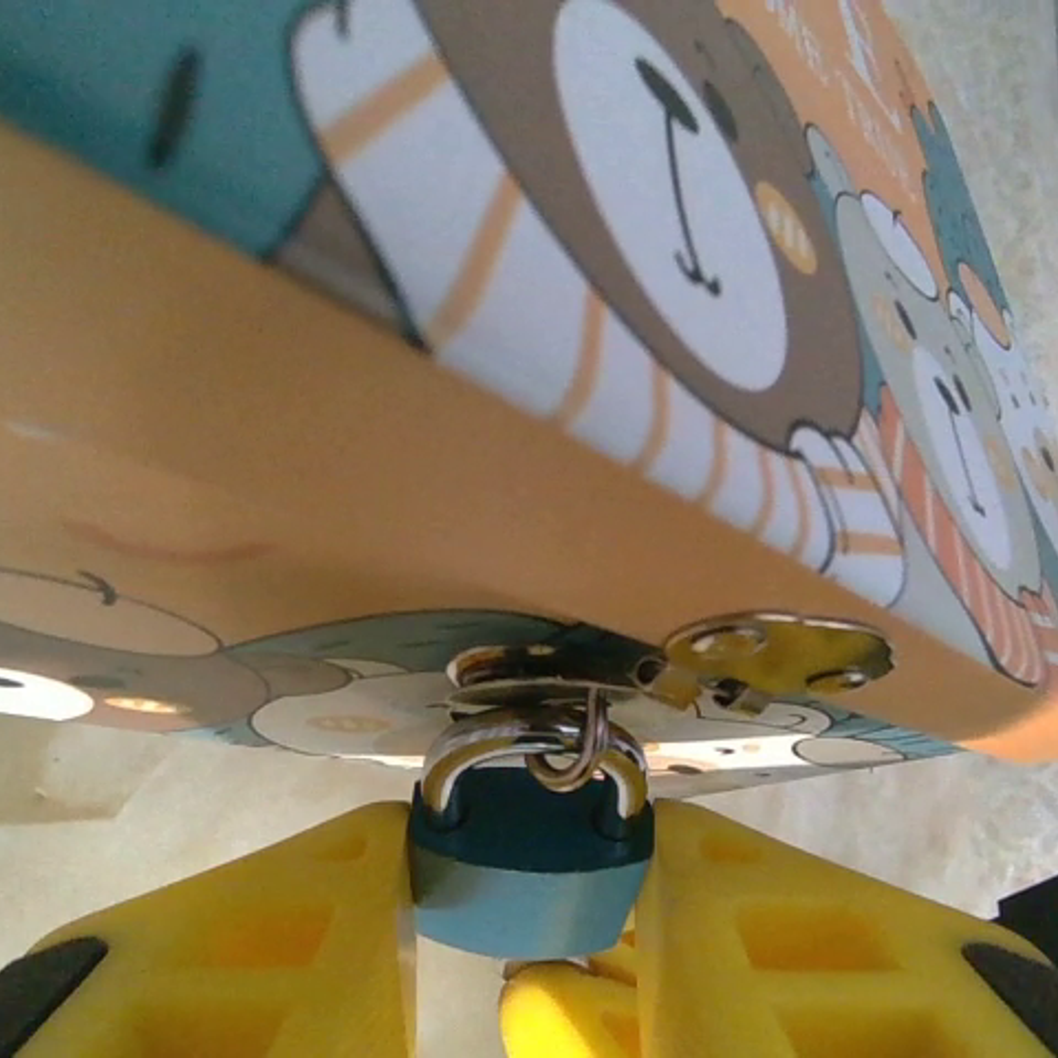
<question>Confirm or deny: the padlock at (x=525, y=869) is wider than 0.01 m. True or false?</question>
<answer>True</answer>
